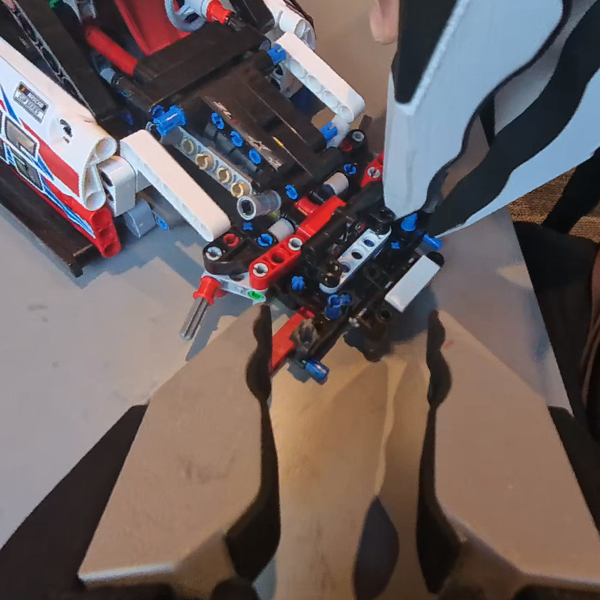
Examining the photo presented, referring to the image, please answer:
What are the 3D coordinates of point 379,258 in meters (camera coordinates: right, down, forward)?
(0.032, -0.014, 0.171)

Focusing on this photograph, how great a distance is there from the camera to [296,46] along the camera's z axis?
0.573 feet

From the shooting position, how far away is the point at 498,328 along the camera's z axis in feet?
0.593

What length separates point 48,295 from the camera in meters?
0.170

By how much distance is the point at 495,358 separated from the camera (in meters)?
0.100

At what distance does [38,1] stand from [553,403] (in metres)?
0.214

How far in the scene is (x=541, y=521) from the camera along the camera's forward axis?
0.200 ft

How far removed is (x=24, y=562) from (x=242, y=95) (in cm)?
14.2

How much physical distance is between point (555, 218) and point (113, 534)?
54.9cm

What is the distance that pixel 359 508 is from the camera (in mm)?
142

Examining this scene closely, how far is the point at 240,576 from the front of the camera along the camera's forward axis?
0.226 ft

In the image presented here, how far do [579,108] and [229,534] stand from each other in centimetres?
13.3

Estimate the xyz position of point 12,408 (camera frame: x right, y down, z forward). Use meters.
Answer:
(-0.090, 0.037, 0.150)

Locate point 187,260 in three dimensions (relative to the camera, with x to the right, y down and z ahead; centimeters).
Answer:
(-4.2, -1.3, 18.2)

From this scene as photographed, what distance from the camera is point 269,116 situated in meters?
0.158

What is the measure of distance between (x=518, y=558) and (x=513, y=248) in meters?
0.173

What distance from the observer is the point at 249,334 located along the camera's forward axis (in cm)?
11.7
